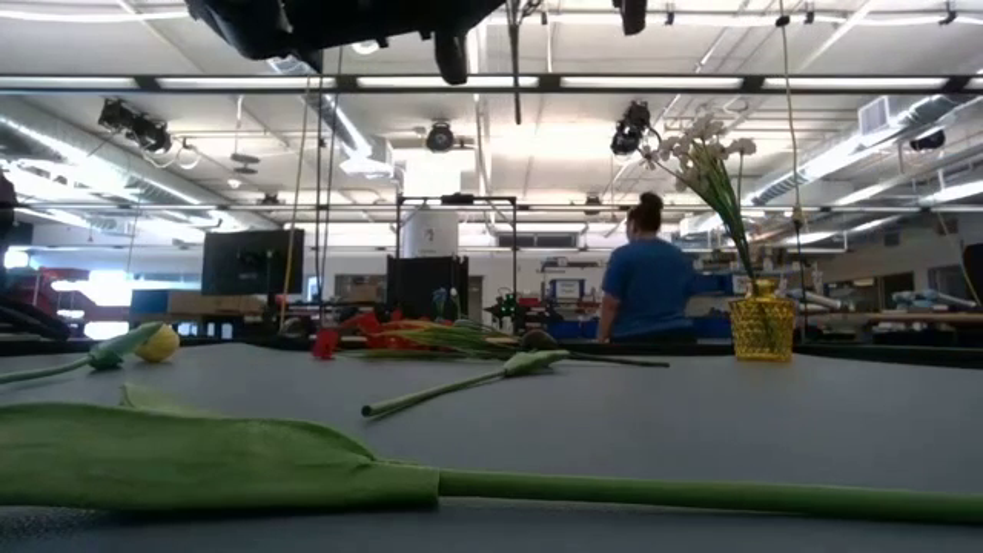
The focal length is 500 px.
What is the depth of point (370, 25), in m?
0.447
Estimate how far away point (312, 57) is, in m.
0.455
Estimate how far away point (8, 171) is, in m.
0.412
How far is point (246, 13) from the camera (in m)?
0.421
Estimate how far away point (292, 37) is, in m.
0.448
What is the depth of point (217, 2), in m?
0.413
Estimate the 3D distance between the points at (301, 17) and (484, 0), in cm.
16.2
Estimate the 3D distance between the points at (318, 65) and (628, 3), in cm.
29.9
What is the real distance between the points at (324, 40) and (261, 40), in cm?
5.4
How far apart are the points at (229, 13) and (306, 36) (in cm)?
6.1
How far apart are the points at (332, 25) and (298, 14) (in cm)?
2.9
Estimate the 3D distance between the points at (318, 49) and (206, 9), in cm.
9.3
